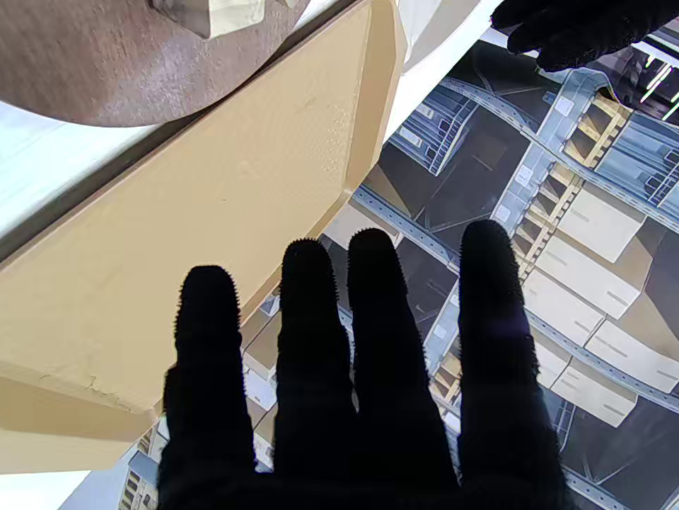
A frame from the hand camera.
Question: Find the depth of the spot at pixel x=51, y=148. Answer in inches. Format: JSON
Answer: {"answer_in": 5.6}

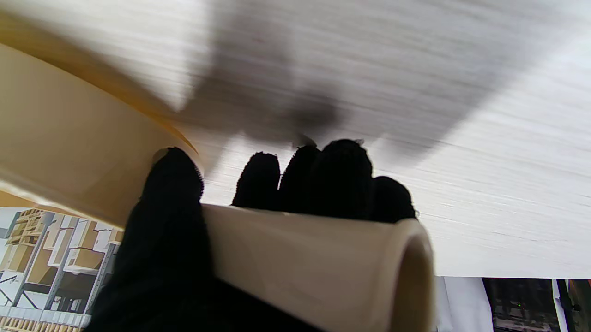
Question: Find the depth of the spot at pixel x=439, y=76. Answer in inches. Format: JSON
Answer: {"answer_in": 3.0}

